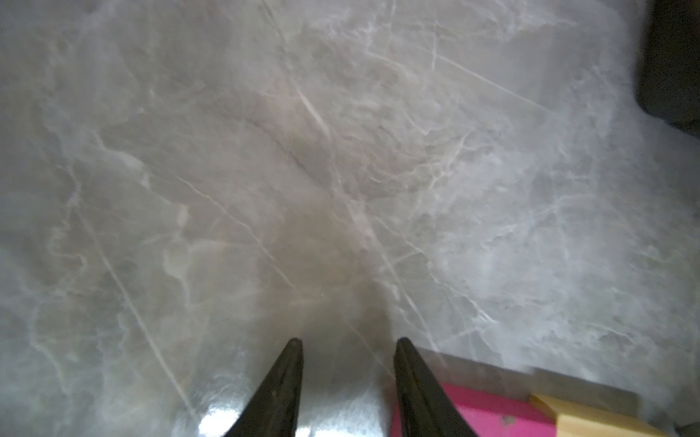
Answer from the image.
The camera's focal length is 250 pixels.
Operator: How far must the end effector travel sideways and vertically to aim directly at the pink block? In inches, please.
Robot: Right: 2.2in / down: 0.7in.
